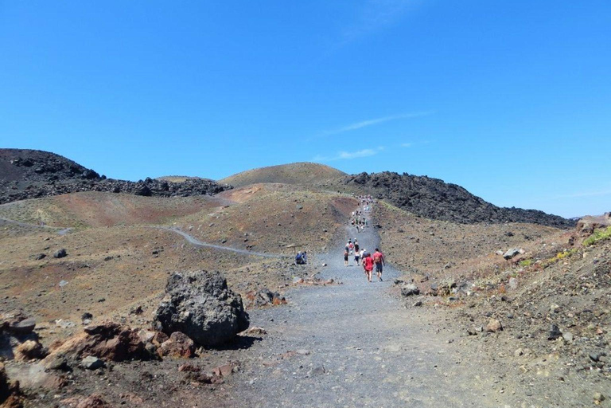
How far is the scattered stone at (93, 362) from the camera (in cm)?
607.8
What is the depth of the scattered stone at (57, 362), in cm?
571.5
